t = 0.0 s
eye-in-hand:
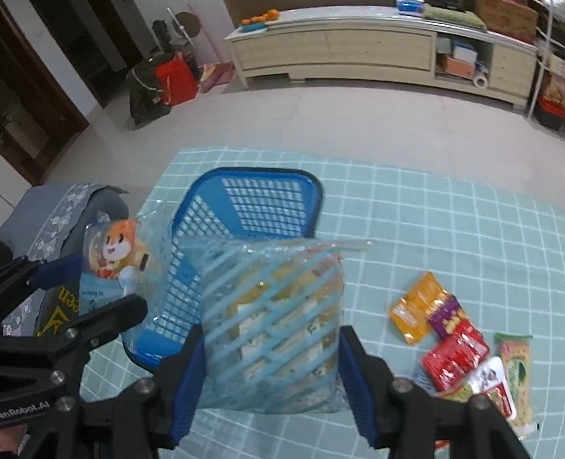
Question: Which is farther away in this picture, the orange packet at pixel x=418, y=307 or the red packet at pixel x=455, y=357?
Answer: The orange packet

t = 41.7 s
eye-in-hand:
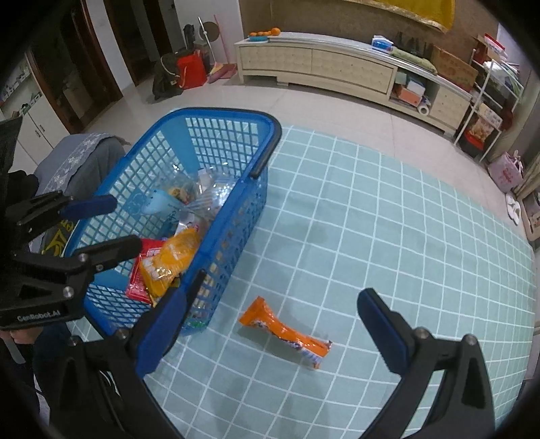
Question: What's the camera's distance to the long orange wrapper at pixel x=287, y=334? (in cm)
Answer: ~17.9 cm

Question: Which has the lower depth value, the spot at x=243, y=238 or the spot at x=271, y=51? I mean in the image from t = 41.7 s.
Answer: The spot at x=243, y=238

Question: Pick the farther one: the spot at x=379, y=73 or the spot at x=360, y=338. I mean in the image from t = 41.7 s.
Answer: The spot at x=379, y=73

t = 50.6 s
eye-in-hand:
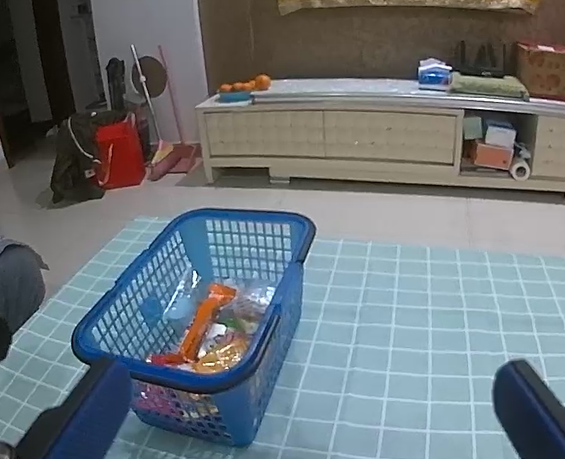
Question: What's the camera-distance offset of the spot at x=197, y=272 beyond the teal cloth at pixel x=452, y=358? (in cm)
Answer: ~10.6 cm

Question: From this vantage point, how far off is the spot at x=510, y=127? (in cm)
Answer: ~151.6 cm

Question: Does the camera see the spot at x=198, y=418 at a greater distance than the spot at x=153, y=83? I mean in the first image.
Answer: No

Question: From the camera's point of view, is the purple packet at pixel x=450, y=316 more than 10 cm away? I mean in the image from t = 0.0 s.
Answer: Yes

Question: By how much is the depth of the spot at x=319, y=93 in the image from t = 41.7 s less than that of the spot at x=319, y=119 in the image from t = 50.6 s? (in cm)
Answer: 52.1 cm

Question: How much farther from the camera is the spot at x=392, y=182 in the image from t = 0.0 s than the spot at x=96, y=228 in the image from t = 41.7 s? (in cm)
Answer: 26.1 cm

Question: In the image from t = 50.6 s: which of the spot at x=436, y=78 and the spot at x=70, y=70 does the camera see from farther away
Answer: The spot at x=70, y=70

